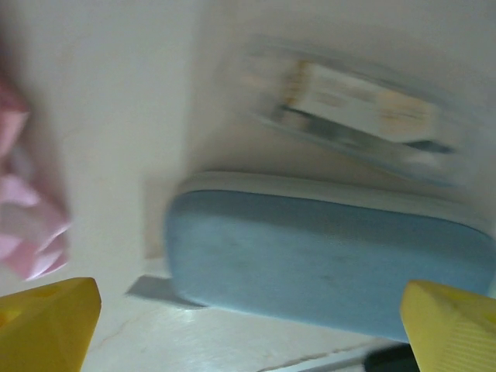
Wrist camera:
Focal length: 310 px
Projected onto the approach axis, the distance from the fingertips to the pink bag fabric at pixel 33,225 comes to 11.6 cm.
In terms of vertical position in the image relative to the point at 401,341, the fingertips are further up.
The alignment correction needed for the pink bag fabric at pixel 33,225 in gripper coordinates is 16.0 cm to the left and 5.4 cm down.
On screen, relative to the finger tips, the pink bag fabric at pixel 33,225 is higher.
